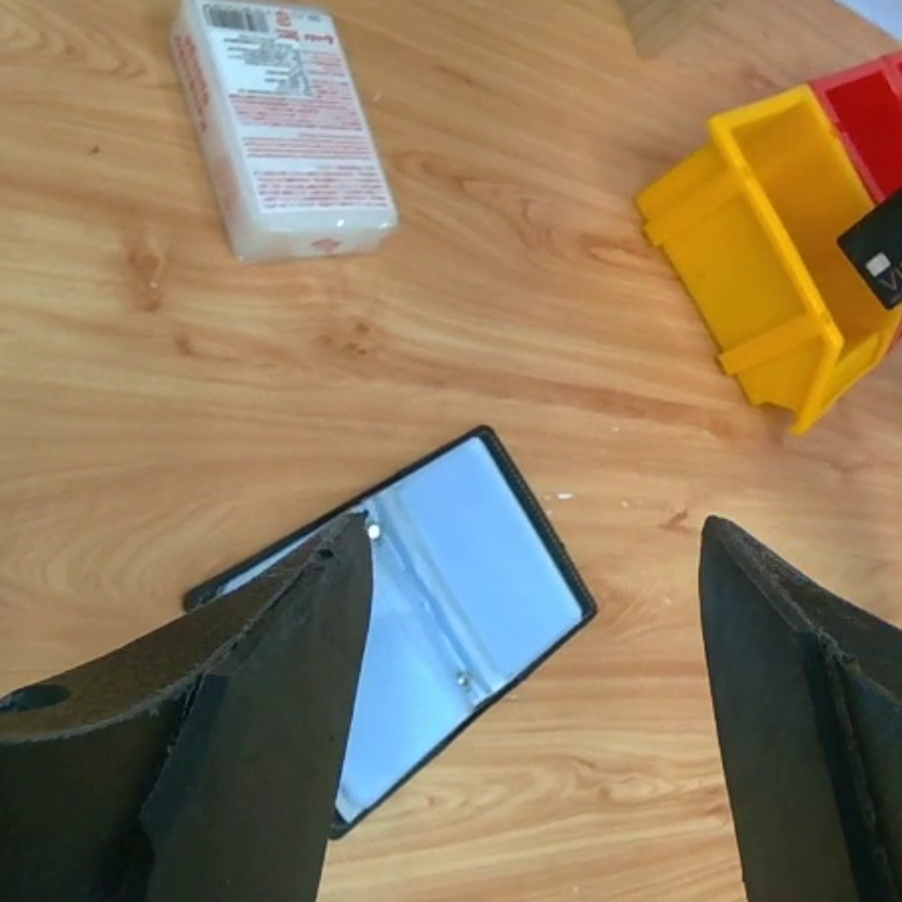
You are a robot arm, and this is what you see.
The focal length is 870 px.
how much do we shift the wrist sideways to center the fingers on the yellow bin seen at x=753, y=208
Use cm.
Right: 11.4 cm.

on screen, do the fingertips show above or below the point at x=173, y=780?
Above.

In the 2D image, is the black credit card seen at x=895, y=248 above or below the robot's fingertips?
Above.

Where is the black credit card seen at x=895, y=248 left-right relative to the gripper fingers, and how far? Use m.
Right: 0.192 m.

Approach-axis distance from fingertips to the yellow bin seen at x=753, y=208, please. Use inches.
Around 12.0 in.

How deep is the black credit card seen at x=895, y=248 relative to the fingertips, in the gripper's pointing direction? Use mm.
Around 291 mm.

